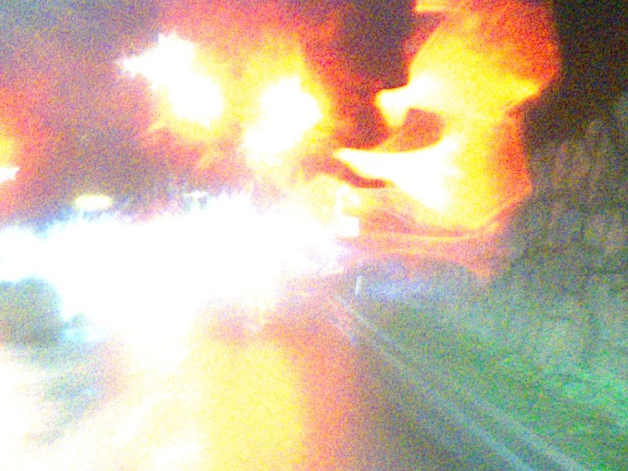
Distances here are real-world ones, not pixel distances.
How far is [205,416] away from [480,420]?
2.57 metres

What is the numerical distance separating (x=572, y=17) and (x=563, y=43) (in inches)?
22.6

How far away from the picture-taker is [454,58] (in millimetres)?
36182

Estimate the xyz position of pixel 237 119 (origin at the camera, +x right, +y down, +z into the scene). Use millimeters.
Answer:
(-2729, -3928, 46328)

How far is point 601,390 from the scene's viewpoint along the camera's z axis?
39.0ft

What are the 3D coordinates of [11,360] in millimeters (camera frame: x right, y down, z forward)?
(-3826, 1509, 16344)

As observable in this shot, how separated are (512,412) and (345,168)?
115ft

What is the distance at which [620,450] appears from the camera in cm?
924

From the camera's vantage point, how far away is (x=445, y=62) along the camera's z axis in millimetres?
35484

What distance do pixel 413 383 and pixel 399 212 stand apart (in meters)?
31.5

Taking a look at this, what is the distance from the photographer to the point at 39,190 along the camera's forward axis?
55217 mm

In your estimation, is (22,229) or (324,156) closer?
(324,156)

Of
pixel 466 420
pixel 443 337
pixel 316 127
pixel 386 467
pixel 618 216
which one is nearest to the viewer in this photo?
pixel 386 467

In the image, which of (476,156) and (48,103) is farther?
(48,103)

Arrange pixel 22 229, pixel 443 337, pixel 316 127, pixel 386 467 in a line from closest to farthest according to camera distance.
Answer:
pixel 386 467, pixel 443 337, pixel 316 127, pixel 22 229

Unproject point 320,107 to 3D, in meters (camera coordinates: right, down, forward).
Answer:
(0.22, -4.34, 46.36)

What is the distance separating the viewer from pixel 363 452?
387 inches

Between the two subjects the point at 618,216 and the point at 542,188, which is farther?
the point at 542,188

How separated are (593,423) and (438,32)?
26654 millimetres

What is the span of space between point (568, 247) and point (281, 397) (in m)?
3.95

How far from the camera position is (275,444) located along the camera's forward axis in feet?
32.7

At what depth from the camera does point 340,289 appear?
46.6m

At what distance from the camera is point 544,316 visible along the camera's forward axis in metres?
15.6
